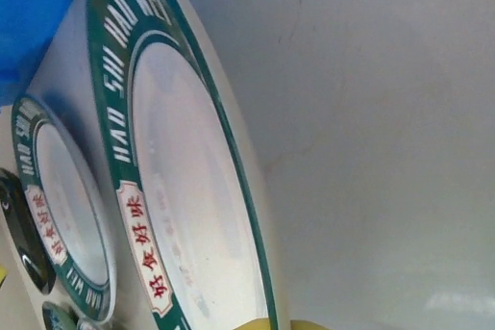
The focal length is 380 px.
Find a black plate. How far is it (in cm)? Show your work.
Pixel: (23, 235)
Edges: (0, 168), (47, 292)
Size in the image = sqrt((47 - 0)**2 + (292 - 168)**2) = 133 px
Physical size ~ 14.5 cm
Depth = focal length * physical size / size in the image = 380 * 14.5 / 133 = 41.4 cm
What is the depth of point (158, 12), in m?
0.135
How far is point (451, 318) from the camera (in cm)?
10.1
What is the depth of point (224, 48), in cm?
13.2
